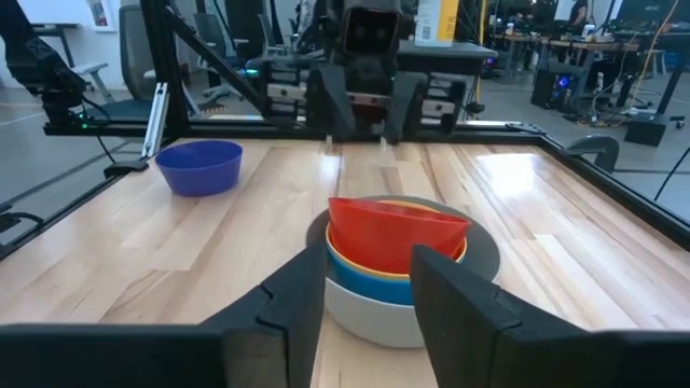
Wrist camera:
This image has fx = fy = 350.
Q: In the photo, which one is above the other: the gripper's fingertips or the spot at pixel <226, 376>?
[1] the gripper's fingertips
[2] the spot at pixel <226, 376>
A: 1
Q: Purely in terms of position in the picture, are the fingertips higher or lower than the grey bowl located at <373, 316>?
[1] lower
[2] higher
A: 2
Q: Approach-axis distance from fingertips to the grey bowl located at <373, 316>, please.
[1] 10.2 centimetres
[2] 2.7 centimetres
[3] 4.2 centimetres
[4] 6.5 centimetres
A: 1
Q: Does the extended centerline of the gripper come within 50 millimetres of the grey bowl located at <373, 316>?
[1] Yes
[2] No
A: 2
